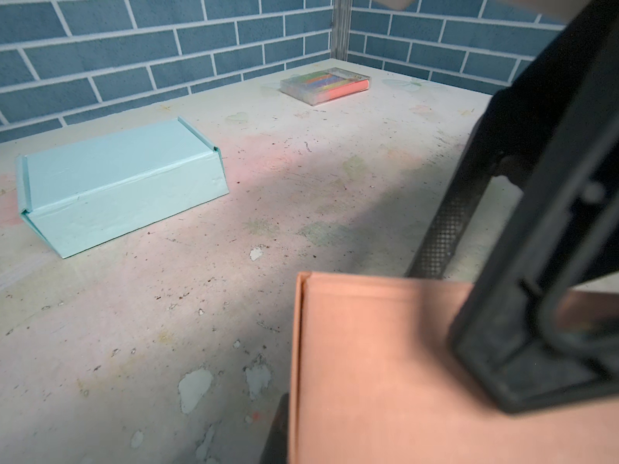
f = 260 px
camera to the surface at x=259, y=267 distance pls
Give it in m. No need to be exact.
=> 0.20 m
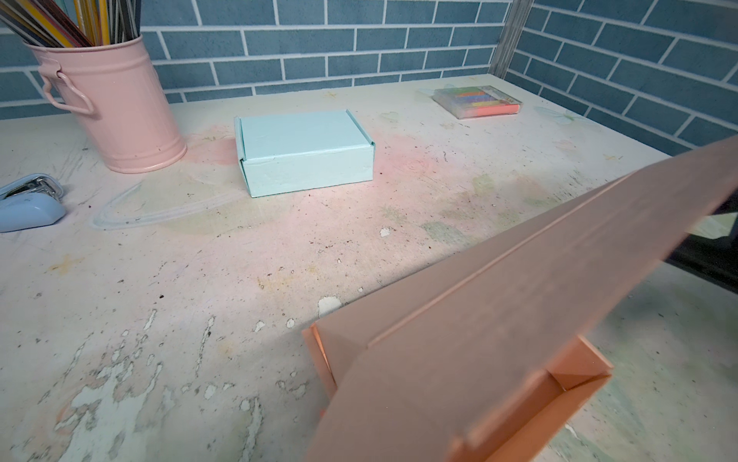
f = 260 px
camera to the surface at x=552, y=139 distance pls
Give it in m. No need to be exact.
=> 0.45 m
